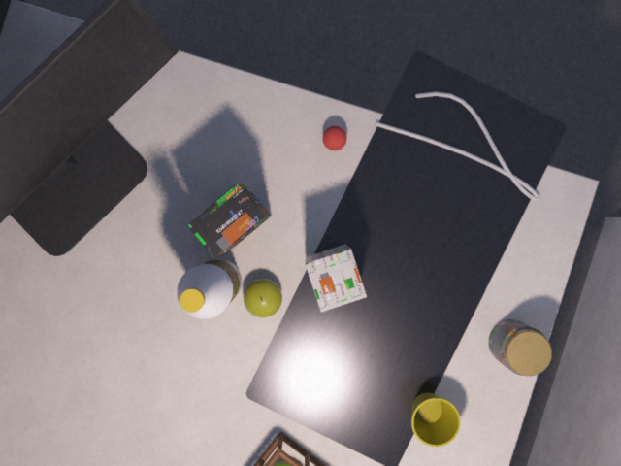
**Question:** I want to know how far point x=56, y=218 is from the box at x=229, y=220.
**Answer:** 0.34 m

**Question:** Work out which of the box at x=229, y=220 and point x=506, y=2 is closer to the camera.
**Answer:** The box at x=229, y=220

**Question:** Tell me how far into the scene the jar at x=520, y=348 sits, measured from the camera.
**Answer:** 1.21 m

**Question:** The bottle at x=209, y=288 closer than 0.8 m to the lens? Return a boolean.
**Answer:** False

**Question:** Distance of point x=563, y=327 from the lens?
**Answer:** 1.95 m

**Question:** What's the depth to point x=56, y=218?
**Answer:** 1.31 m

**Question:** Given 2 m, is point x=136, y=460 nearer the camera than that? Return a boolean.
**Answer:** True

